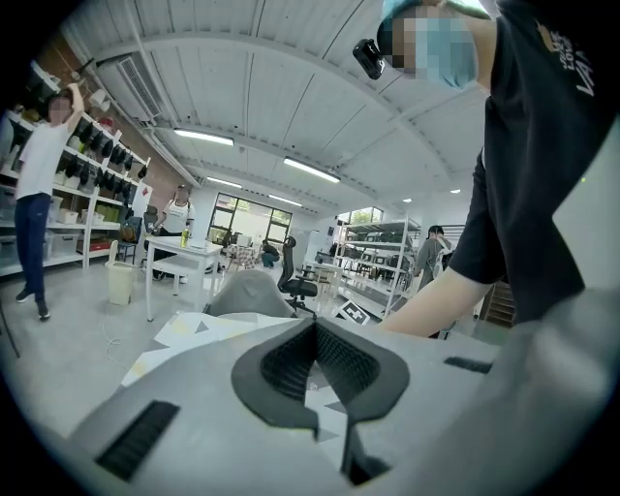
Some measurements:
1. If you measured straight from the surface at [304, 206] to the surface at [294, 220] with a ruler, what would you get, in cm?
~67.0 centimeters.
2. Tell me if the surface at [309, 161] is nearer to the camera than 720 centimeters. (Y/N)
Y.
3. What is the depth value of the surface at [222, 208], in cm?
~474.5 centimeters.
